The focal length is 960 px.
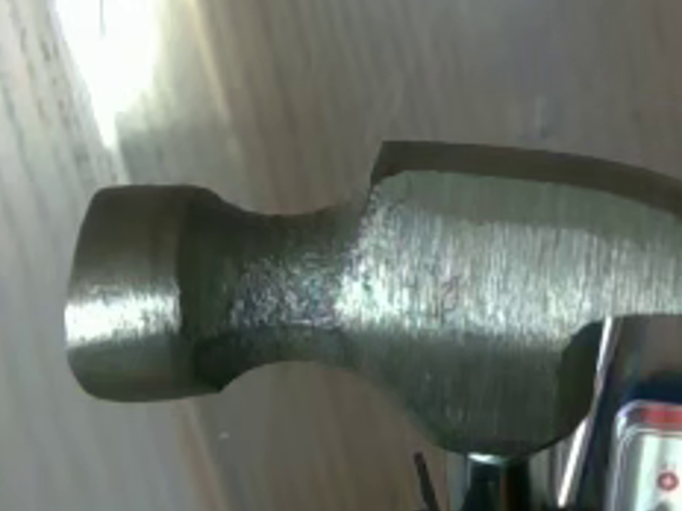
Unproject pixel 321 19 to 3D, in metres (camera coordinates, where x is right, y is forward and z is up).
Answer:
(-0.003, 0.179, 0.044)

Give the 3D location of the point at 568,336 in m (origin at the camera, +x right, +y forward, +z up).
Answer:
(0.019, 0.079, -0.007)

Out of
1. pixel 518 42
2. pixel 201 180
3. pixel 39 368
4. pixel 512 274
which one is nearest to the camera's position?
pixel 512 274

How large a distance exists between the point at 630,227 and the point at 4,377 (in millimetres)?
174

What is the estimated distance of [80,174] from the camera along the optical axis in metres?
0.201

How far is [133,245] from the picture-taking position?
0.087 m

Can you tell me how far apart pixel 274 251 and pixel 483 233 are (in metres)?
0.019

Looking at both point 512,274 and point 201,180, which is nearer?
point 512,274

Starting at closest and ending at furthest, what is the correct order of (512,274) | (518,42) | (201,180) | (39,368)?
1. (512,274)
2. (518,42)
3. (201,180)
4. (39,368)

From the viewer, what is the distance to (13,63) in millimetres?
197

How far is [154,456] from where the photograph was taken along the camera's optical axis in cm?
21.8

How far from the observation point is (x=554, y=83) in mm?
172

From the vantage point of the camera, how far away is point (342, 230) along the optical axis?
85 millimetres

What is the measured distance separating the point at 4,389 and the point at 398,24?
0.119 metres

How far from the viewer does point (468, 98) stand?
176mm

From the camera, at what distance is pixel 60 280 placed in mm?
210

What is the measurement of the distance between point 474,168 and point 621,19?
3.85 inches

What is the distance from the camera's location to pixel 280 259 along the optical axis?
86mm

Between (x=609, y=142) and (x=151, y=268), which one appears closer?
(x=151, y=268)

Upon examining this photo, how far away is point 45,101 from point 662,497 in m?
0.145

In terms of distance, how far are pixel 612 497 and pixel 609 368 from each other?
1.03 inches

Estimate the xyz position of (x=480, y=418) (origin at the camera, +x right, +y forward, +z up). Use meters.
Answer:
(0.012, 0.082, -0.014)
